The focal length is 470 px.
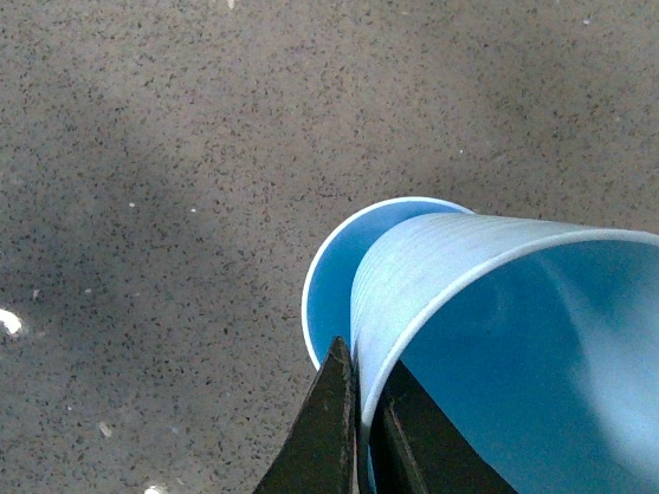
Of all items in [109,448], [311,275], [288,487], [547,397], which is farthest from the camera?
[109,448]

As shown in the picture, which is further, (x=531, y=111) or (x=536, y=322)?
(x=531, y=111)

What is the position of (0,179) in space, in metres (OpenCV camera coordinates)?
(-0.180, -0.037, 0.251)

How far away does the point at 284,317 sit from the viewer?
0.770ft

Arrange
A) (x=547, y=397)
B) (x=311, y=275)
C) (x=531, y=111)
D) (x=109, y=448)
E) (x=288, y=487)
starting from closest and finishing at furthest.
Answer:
(x=288, y=487) < (x=547, y=397) < (x=311, y=275) < (x=109, y=448) < (x=531, y=111)

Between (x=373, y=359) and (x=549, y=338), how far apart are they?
85 millimetres

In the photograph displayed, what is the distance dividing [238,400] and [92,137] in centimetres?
16.3

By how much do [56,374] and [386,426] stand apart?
0.21 meters

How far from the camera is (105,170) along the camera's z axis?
0.826ft

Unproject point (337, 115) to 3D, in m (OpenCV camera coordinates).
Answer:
(0.004, -0.072, 0.257)

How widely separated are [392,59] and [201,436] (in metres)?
0.22

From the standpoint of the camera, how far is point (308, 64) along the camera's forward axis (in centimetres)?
26.3

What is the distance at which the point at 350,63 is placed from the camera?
263 mm

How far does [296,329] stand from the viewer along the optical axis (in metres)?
0.23

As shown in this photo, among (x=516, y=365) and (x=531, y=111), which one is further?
(x=531, y=111)

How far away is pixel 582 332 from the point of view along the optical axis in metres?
0.13

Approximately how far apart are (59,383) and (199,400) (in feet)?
0.23

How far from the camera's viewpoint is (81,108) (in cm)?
26.0

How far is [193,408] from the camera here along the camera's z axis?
0.23 meters

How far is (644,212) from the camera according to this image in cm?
24.3

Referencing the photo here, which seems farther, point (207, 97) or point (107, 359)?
point (207, 97)

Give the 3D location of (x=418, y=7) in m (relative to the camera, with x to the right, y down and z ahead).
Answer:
(0.051, -0.138, 0.271)

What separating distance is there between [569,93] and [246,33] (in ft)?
0.60
